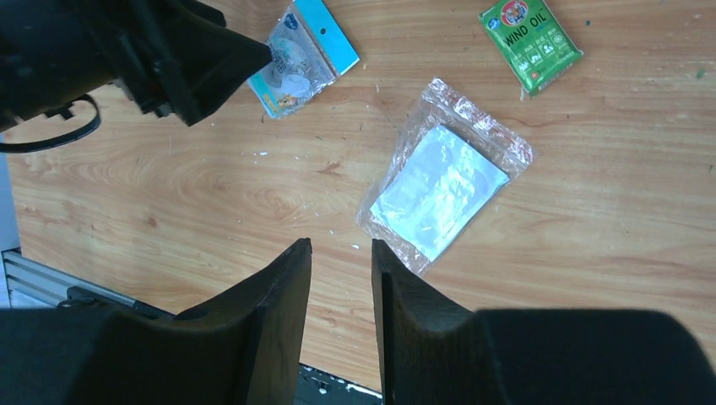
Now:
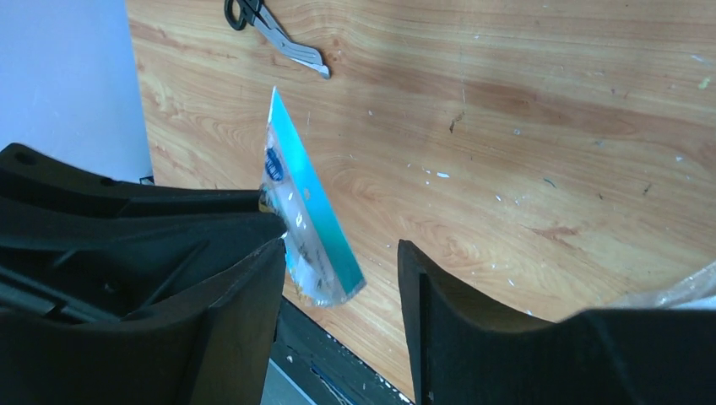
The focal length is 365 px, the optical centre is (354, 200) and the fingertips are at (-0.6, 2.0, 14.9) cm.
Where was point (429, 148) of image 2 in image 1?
[252, 137]
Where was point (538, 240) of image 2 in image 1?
[323, 177]
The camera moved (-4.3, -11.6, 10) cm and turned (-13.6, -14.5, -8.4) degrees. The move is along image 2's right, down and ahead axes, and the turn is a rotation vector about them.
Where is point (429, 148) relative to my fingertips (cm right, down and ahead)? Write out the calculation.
Match in image 1: (252, 137)
Lens distortion: small
Corrected for the turn = (252, 137) rotated by (13.6, 14.5, 8.4) degrees = (360, 38)
Parallax in y = 38 - 148 = -110 px
Pixels from centre = 38 - 200 = -162 px
Depth = (focal length * move down - pixels from centre * move ahead) / parallax = (365 * (-11.6) - (-162) * 10) / (-110) = (-4234 - (-1620)) / (-110) = -2614 / (-110) = 23.8 cm
Right of the camera = (x - centre x) * depth / focal length = (429 - 354) * 23.8 / 365 = 4.9 cm
Down from the camera = (y - centre y) * depth / focal length = (148 - 200) * 23.8 / 365 = -3.4 cm
Offset = (right, down, depth) - fingertips = (4.9, -3.4, 23.8) - (-0.6, 2.0, 14.9) = (5.5, -5.4, 8.9) cm
Would closing now pinch that exact spot? no
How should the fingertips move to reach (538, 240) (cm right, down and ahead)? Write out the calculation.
Match in image 1: (323, 177)
Lens distortion: small
Corrected for the turn = (323, 177) rotated by (13.6, 14.5, 8.4) degrees = (427, 88)
Parallax in y = 88 - 240 = -152 px
Pixels from centre = 88 - 200 = -112 px
Depth = (focal length * move down - pixels from centre * move ahead) / parallax = (365 * (-11.6) - (-112) * 10) / (-152) = (-4234 - (-1120)) / (-152) = -3114 / (-152) = 20.5 cm
Right of the camera = (x - centre x) * depth / focal length = (538 - 354) * 20.5 / 365 = 10.3 cm
Down from the camera = (y - centre y) * depth / focal length = (240 - 200) * 20.5 / 365 = 2.2 cm
Offset = (right, down, depth) - fingertips = (10.3, 2.2, 20.5) - (-0.6, 2.0, 14.9) = (10.9, 0.2, 5.6) cm
Would closing now pinch that exact spot? no
